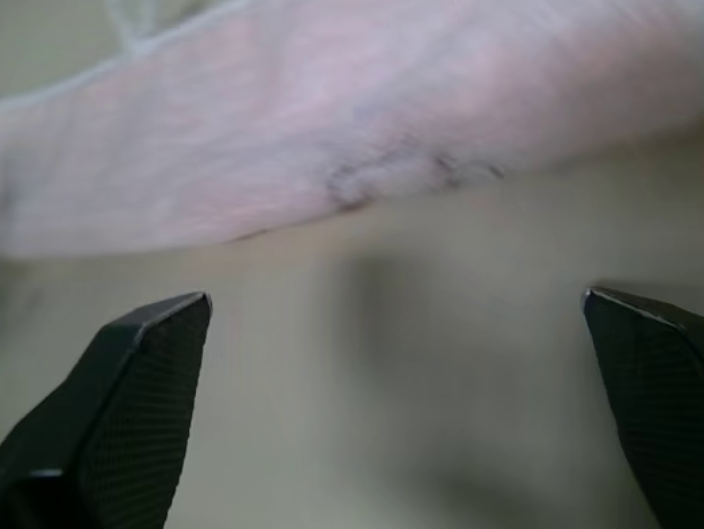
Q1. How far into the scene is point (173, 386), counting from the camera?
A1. It's roughly 0.081 m from the lens.

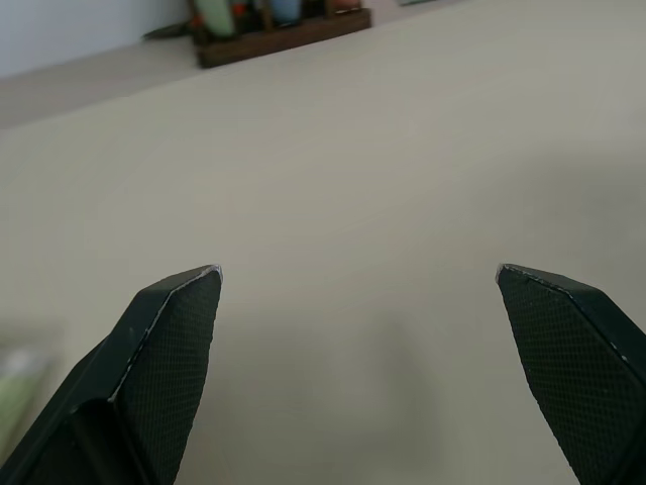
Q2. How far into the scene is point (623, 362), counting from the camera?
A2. It's roughly 0.060 m from the lens.

